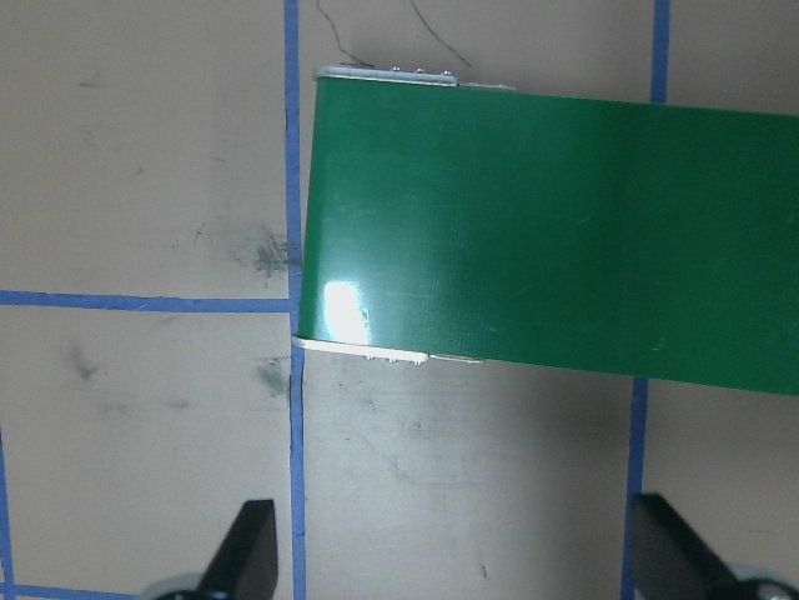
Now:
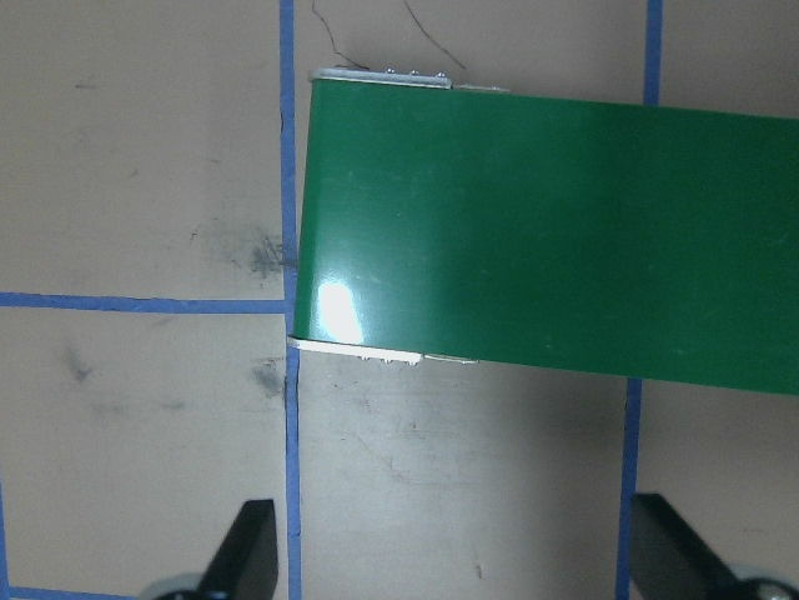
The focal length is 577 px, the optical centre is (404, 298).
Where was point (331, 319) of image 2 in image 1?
[335, 318]
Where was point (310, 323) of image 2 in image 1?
[315, 322]
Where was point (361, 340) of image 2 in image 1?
[366, 340]
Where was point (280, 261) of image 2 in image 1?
[284, 260]
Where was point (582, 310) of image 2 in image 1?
[588, 310]
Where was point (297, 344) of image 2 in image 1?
[302, 343]
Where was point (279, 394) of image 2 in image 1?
[283, 393]
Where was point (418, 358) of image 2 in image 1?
[424, 357]
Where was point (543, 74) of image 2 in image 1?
[549, 72]
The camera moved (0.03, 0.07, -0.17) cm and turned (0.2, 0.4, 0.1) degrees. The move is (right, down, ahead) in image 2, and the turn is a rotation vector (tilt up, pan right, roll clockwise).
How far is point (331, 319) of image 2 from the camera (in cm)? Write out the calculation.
In image 1: (335, 318)
Lens distortion: small
Corrected for the turn = (335, 318) rotated by (-0.2, -0.4, -0.1) degrees = (331, 320)
Shift in y = 320 - 319 = 1 px, too small to triangulate
Depth by eye ~ 34.0 cm
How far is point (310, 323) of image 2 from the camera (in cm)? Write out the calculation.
In image 1: (315, 322)
Lens distortion: small
Corrected for the turn = (315, 322) rotated by (-0.2, -0.4, -0.1) degrees = (311, 324)
Shift in x = 311 - 310 = 1 px, too small to triangulate
Depth by eye ~ 34.1 cm
